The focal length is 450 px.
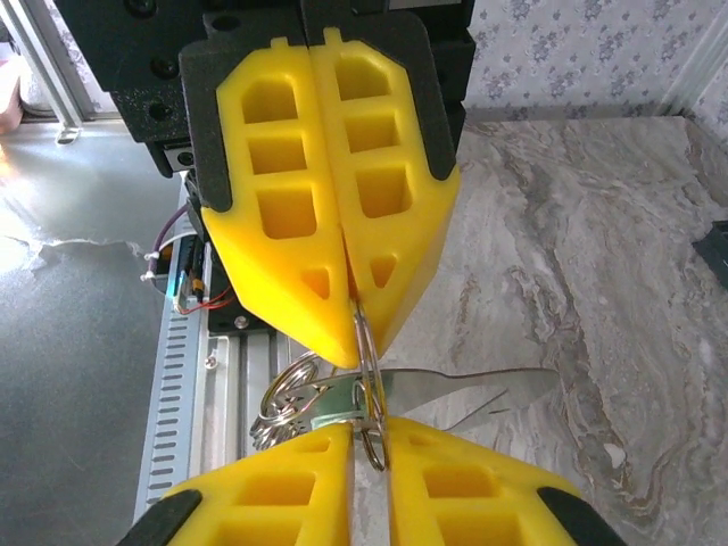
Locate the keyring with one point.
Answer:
[366,342]

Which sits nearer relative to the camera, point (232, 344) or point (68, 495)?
point (68, 495)

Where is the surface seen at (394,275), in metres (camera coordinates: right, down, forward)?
(0.005, 0.000, 0.083)

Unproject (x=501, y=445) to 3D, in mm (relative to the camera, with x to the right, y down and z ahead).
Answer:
(124, 158, 406)

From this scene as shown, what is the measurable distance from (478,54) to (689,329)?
49.0 centimetres

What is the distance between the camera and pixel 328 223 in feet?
0.273

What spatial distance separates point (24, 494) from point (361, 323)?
42.9 centimetres

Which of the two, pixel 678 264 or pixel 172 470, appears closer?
pixel 172 470

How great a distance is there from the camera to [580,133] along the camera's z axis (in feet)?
2.365

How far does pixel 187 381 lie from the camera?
1.403 ft

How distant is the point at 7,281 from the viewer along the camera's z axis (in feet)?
1.575

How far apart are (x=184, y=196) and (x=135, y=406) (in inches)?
11.04

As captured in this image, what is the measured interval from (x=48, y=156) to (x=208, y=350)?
0.401 meters

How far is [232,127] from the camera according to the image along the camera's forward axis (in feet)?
0.280

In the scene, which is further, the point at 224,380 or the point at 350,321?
the point at 224,380

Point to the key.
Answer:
(278, 430)

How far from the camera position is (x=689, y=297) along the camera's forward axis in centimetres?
52.5

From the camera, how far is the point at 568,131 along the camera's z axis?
0.723m

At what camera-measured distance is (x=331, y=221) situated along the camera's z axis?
83 millimetres
